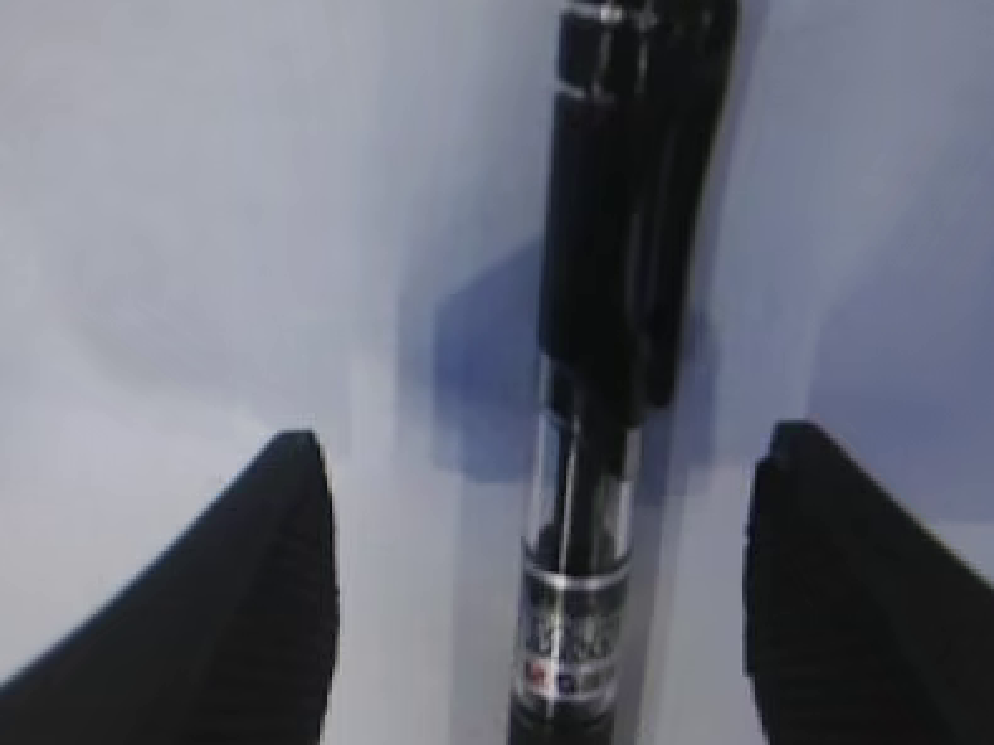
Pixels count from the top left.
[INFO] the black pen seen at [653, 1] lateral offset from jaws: 11 millimetres to the right.
